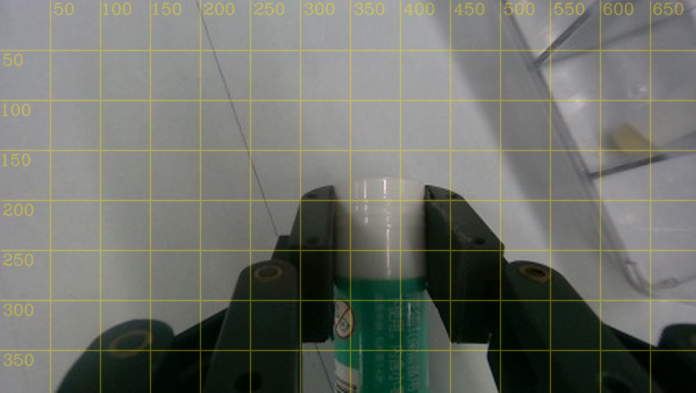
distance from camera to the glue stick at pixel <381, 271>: 0.073 metres
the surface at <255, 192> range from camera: 0.120 metres
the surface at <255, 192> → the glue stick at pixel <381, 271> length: 0.062 metres
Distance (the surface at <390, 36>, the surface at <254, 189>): 0.071 metres
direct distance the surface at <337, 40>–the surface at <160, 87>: 0.065 metres
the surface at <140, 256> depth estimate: 0.119 metres
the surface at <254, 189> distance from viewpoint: 0.120 metres
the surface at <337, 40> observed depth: 0.126 metres
